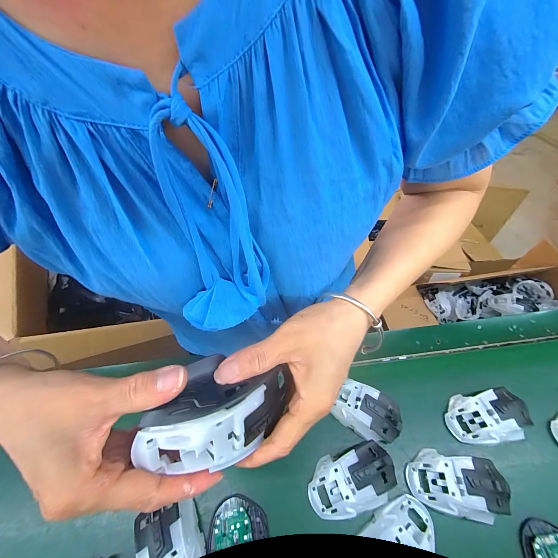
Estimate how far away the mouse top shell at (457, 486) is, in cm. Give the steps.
Opposite edges: (404, 473), (511, 497)
Real size ≈ 13.8 cm
Apparent size = √((511 - 404)² + (497 - 473)²) = 110 px
Focal length ≈ 250 px
Distance from the camera = focal length · real size / apparent size = 250 · 13.8 / 110 = 31.4 cm
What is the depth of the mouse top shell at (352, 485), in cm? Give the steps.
Opposite edges: (308, 498), (394, 466)
Real size ≈ 11.9 cm
Apparent size = √((394 - 308)² + (498 - 466)²) = 92 px
Distance from the camera = focal length · real size / apparent size = 250 · 11.9 / 92 = 32.3 cm
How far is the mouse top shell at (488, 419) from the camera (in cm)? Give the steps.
Opposite edges: (445, 424), (528, 409)
Real size ≈ 12.2 cm
Apparent size = √((528 - 445)² + (424 - 409)²) = 84 px
Distance from the camera = focal length · real size / apparent size = 250 · 12.2 / 84 = 36.3 cm
